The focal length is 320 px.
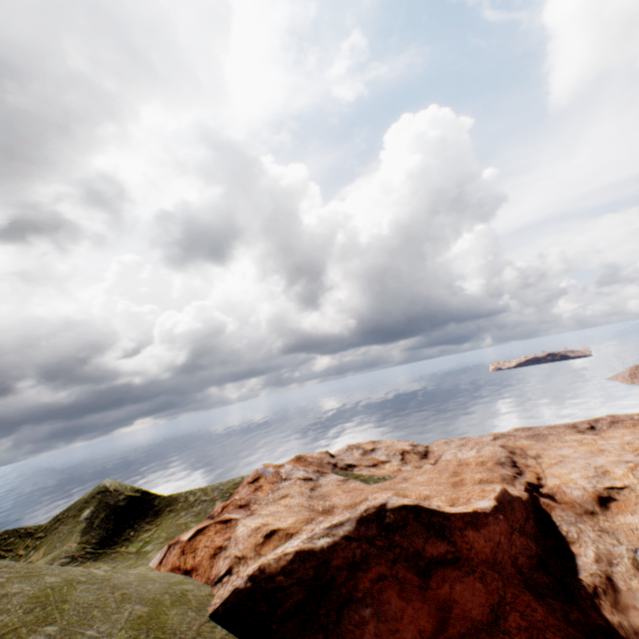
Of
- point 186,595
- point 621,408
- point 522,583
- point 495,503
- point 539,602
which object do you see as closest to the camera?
point 186,595

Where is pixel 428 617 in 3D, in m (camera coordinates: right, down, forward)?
(5.13, 13.98, 14.99)

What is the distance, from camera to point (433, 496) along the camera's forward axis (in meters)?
22.2

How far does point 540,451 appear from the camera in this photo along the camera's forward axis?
37.0m

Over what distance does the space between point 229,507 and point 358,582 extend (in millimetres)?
10279

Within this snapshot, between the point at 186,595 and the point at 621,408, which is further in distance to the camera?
the point at 621,408

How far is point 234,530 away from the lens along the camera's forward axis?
719 inches

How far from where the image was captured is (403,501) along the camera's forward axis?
18.0 metres

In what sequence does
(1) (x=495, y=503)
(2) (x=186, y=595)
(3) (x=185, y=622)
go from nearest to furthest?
(3) (x=185, y=622) < (2) (x=186, y=595) < (1) (x=495, y=503)

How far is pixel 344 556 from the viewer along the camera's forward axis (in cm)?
1556

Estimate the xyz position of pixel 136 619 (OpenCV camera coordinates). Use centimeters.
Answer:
(-658, 1078, 1148)

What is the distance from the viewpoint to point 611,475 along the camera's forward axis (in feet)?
96.8

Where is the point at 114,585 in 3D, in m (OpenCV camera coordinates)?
(-8.42, 10.92, 13.12)

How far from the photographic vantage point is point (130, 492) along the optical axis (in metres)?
29.8

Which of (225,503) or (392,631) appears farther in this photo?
(225,503)

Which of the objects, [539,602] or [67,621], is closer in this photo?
[67,621]

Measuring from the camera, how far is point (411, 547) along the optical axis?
1673cm

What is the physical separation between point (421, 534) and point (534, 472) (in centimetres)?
2216

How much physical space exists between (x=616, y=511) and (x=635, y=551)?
6.47 m

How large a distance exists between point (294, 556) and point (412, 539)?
642 cm

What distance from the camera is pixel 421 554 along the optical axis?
54.8ft

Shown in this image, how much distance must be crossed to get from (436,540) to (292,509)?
9.21 m

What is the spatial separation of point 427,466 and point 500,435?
11.4 metres
